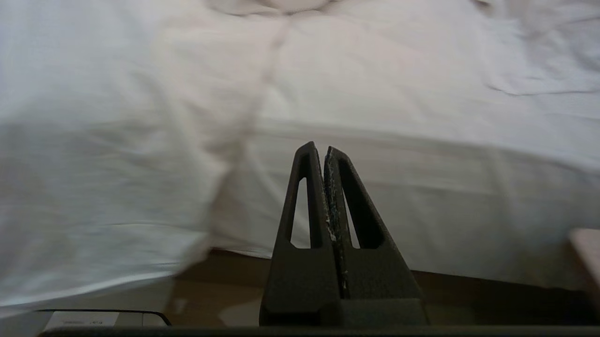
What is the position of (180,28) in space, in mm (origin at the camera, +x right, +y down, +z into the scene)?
(-120, -138, 292)

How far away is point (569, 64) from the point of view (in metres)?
0.350

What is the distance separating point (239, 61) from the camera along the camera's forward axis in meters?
0.317

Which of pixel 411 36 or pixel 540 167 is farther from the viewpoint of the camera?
pixel 411 36

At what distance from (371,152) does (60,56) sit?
0.999ft

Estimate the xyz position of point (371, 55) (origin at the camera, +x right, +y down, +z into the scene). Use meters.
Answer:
(0.090, -0.148, 0.387)

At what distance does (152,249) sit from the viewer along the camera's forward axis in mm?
324

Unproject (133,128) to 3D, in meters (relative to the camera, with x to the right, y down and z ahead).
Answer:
(-0.153, -0.036, 0.266)

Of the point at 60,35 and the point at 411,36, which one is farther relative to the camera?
the point at 411,36

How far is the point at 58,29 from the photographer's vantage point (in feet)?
0.848

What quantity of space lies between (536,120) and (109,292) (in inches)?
20.37

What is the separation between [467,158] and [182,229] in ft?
1.044

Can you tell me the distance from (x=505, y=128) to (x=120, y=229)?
0.420m

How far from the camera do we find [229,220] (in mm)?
398

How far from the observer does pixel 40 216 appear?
0.272 meters

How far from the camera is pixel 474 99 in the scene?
1.090 feet

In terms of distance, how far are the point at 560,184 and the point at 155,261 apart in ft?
1.504

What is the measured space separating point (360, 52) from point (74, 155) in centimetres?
34.2

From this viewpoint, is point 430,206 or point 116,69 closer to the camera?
point 116,69

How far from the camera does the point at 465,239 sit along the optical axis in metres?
0.387

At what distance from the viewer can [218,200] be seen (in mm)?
375
